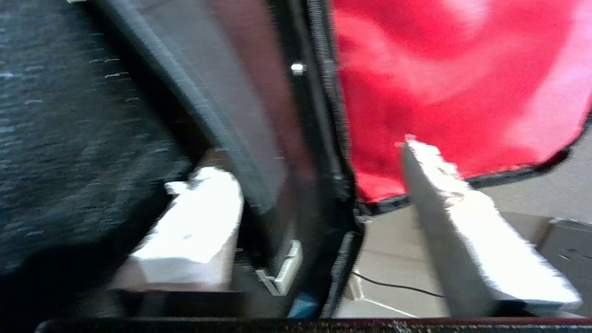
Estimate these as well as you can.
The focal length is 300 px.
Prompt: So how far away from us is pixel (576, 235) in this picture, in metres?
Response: That's 0.309 metres.

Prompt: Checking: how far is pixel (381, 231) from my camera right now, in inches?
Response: Roughly 19.8 inches.

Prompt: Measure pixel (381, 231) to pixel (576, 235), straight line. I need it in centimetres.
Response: My estimate is 24.8 centimetres.

